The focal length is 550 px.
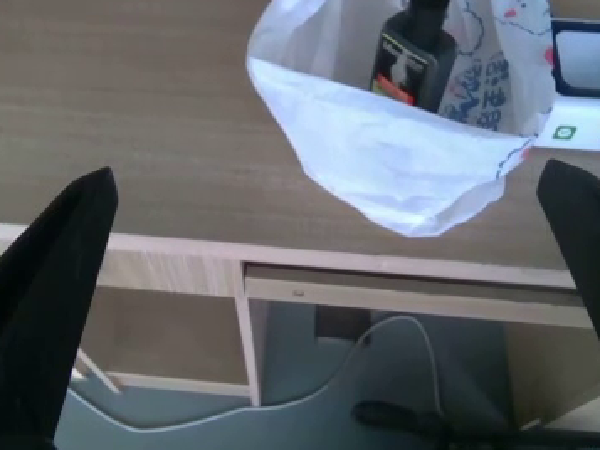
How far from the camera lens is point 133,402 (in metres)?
1.079

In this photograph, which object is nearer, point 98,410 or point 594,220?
point 594,220

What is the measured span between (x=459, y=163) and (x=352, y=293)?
197 mm

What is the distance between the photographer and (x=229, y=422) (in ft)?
3.509

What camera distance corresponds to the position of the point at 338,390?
3.642ft

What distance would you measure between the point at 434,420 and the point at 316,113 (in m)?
0.849

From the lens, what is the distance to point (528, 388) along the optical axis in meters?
1.051

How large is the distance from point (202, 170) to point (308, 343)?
724 millimetres

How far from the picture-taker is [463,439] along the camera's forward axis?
1.076 metres

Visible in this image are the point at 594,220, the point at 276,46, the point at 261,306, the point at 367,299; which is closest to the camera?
the point at 594,220

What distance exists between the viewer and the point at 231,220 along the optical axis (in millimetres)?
474

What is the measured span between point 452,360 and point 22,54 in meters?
0.953

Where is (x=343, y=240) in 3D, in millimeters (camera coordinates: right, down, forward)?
(37, 13, 468)

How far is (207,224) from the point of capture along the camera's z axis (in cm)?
47.0

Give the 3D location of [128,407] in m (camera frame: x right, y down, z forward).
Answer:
(-0.330, 0.353, 1.075)

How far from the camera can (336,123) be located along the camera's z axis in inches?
16.40

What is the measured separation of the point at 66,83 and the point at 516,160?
1.413ft

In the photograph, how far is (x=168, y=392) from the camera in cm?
109.3

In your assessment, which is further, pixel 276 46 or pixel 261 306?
pixel 261 306

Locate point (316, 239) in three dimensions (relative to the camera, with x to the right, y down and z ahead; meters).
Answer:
(0.015, 0.012, 0.468)

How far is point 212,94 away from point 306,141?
0.166m

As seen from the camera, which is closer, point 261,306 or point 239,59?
point 239,59

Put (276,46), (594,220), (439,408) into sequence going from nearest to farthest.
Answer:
(594,220), (276,46), (439,408)
